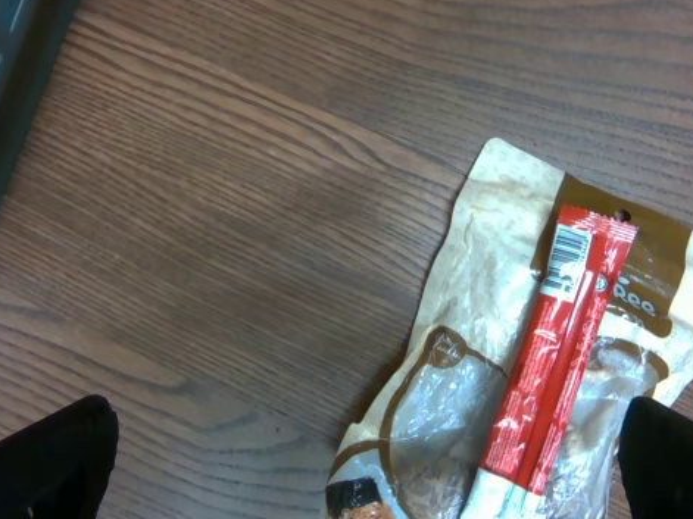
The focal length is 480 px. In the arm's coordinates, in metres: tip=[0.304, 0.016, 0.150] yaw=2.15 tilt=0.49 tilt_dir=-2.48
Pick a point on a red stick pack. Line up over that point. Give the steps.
Red stick pack: at (593, 238)
Spot straight below the gripper: (373, 329)
Offset right in the image: about 0.099 m
Offset up in the image: about 0.046 m
Image right, in the arm's axes = (cos(yaw), sin(yaw)) = (cos(2.15), sin(2.15)) = (-0.547, 0.837)
Image up, in the arm's axes = (-sin(yaw), cos(yaw)) = (-0.837, -0.547)
Move = offset right * image right + offset up * image up = 0.099 * (-0.547, 0.837) + 0.046 * (-0.837, -0.547) = (-0.093, 0.058) m
Target = tip + move = (0.304, 0.016) + (-0.093, 0.058) = (0.211, 0.074) m
Length of the move = sqrt((-0.093)^2 + 0.058^2) = 0.110 m
Lined up before moving (within 0.02 m)? 0.110 >= 0.02, so no
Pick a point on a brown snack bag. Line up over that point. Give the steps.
Brown snack bag: at (676, 328)
Spot straight below the gripper: (373, 329)
Offset right in the image: about 0.143 m
Offset up in the image: about 0.005 m
Image right, in the arm's axes = (cos(yaw), sin(yaw)) = (cos(2.15), sin(2.15)) = (-0.547, 0.837)
Image up, in the arm's axes = (-sin(yaw), cos(yaw)) = (-0.837, -0.547)
Move = offset right * image right + offset up * image up = 0.143 * (-0.547, 0.837) + 0.005 * (-0.837, -0.547) = (-0.082, 0.117) m
Target = tip + move = (0.304, 0.016) + (-0.082, 0.117) = (0.222, 0.133) m
Length of the move = sqrt((-0.082)^2 + 0.117^2) = 0.143 m
Lined up before moving (within 0.02 m)? 0.143 >= 0.02, so no
